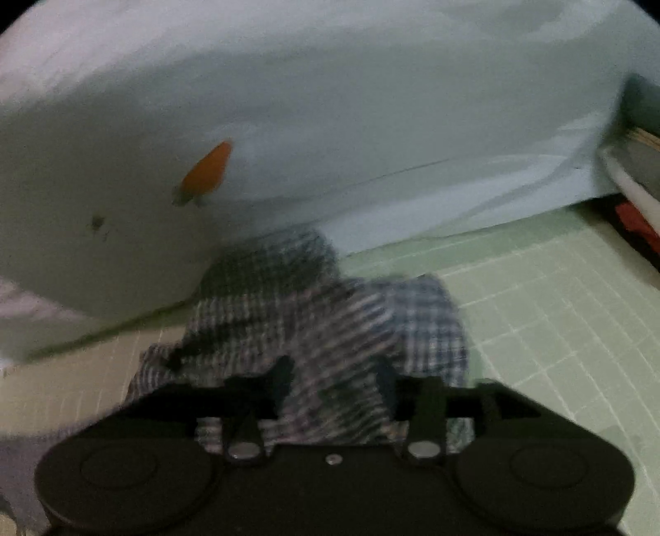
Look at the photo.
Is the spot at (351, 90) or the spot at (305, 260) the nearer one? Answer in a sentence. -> The spot at (351, 90) is nearer.
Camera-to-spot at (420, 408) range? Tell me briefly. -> About 73 mm.
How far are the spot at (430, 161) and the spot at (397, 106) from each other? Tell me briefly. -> About 65 mm apart.
